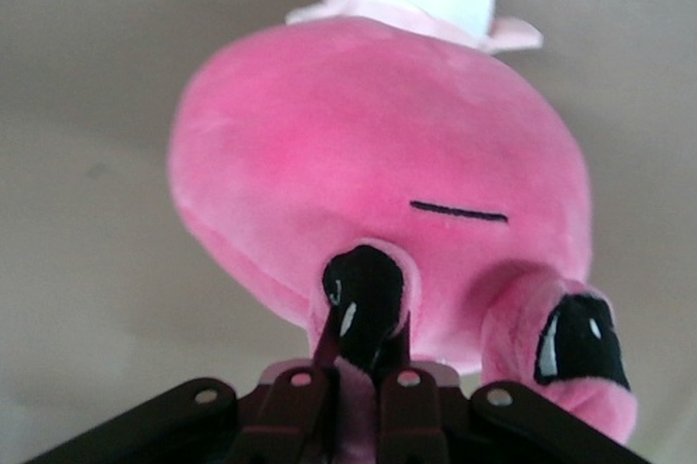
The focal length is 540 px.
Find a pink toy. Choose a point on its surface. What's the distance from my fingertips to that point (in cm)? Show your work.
Where the fingertips would meet: at (367, 359), depth ≈ 16.4 cm
Pink toy: at (371, 170), depth ≈ 17.7 cm
Forward = object depth - fingertip depth = 17.7 - 16.4 = 1.3 cm
Right of the fingertips ≈ 0.0 cm
Down from the fingertips ≈ -5.7 cm
Distance = sqrt(forward^2 + right^2 + down^2) = sqrt(1.3^2 + 0.0^2 + (-5.7)^2) = 5.8 cm
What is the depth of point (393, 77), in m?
0.198
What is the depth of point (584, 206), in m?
0.197
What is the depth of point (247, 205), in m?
0.187
